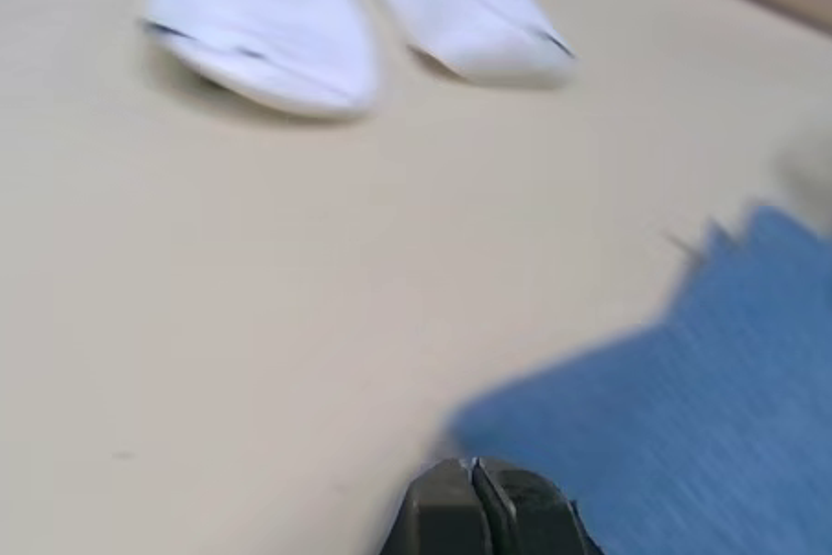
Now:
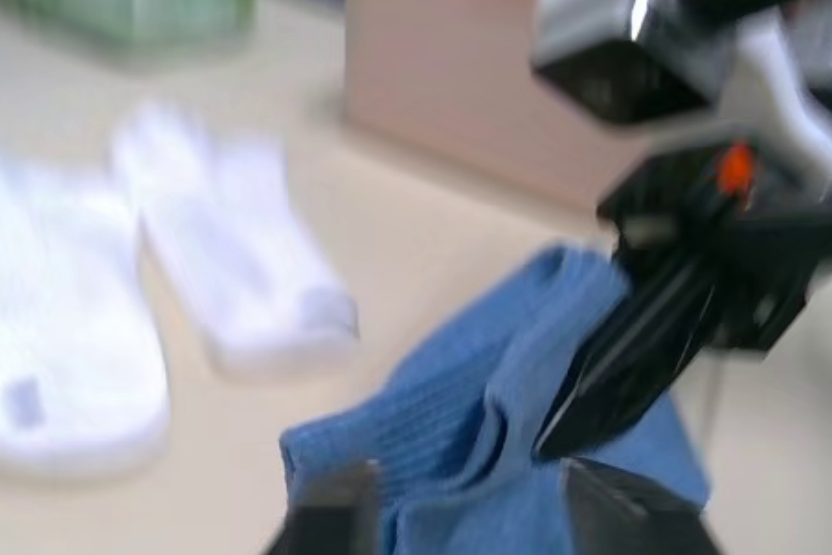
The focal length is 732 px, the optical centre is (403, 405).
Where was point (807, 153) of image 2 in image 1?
out of view
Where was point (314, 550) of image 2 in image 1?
on the gripper
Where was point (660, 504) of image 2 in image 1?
on the gripper
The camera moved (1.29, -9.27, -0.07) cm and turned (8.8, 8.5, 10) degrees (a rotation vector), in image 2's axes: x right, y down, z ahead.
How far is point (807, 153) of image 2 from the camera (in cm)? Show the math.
Match in image 1: out of view, so can't triangulate
Estimated depth ~ 20.1 cm
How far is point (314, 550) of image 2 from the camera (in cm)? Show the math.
Match in image 1: it moves with the camera, so can't triangulate
Estimated depth ~ 7.2 cm
